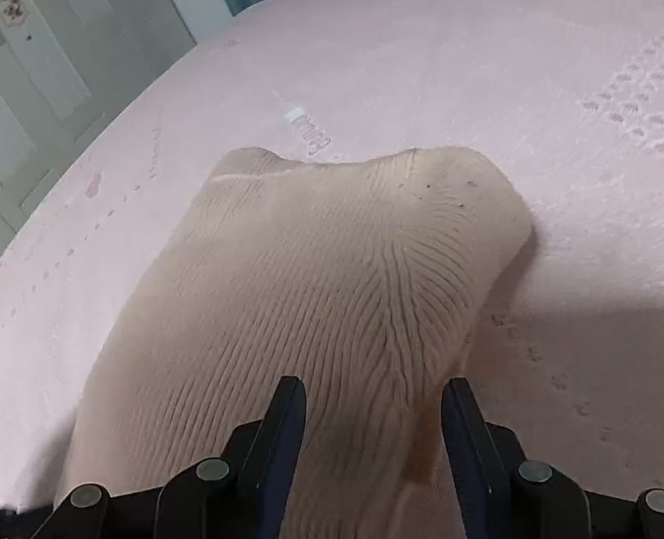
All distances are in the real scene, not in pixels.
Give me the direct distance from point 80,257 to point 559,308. Approx. 484 mm
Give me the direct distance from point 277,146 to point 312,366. Approx. 300 mm
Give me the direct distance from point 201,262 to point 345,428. Approx. 142 mm
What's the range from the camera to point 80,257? Approx. 447 mm
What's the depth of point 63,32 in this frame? Approx. 1422 mm
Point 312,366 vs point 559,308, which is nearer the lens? Point 312,366
